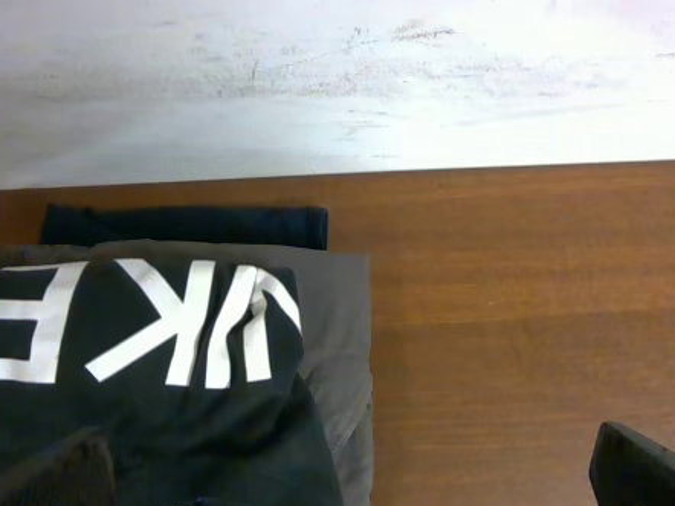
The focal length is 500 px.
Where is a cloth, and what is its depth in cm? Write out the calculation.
Pixel: (290, 227)
Endpoints: (43, 226), (327, 227)
Size in the image = √((327 - 43)² + (227 - 226)²) = 284 px
Real size ≈ 24.7 cm
Depth = focal length · real size / size in the image = 500 · 24.7 / 284 = 43.5 cm
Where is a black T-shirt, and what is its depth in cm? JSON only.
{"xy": [138, 349], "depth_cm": 28.4}
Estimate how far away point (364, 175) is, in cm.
47.0
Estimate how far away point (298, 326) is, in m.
0.309
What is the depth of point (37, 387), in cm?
26.9
